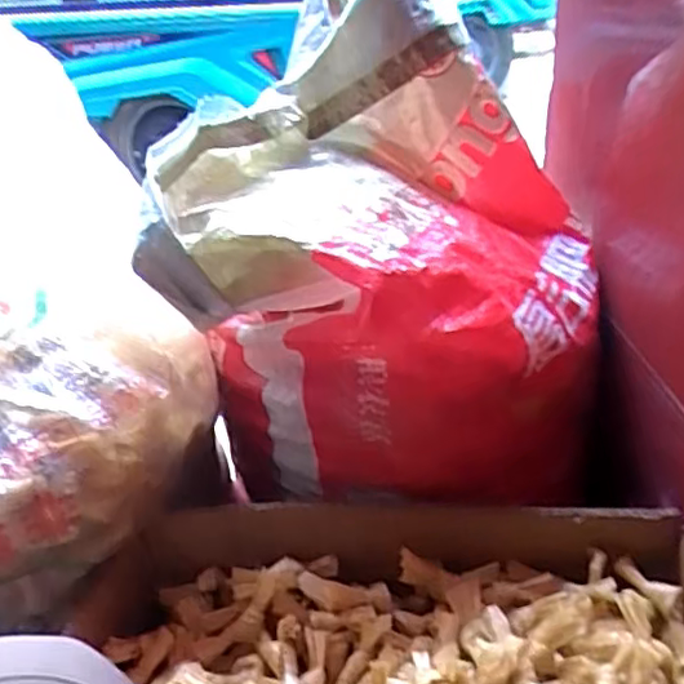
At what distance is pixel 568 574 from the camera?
554 mm

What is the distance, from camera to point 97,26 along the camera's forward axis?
1559 millimetres

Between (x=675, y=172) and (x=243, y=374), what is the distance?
0.415m

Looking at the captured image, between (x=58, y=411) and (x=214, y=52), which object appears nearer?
(x=58, y=411)

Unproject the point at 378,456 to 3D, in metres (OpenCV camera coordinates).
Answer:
(0.029, 0.089, 0.563)

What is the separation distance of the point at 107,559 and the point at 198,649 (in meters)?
0.094

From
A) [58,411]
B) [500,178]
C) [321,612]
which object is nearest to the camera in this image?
[58,411]

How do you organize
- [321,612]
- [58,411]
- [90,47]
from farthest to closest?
[90,47] → [321,612] → [58,411]

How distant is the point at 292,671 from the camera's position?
49.6 cm

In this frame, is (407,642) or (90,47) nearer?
(407,642)

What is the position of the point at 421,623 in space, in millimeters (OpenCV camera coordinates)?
(59, 211, 537)

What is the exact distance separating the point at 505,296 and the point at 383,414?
4.91 inches

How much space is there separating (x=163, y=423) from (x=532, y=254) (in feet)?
1.113

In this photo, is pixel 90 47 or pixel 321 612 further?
pixel 90 47

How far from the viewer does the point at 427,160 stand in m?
0.671

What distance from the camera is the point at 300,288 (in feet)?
1.709

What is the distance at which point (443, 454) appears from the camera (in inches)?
22.11

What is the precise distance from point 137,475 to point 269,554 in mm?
137

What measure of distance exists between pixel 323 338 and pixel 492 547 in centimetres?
22.1

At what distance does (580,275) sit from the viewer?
0.642 m

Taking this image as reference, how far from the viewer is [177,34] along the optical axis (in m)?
1.653

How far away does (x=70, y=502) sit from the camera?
0.485 m

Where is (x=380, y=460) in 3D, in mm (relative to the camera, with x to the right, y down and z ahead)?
(30, 92, 566)
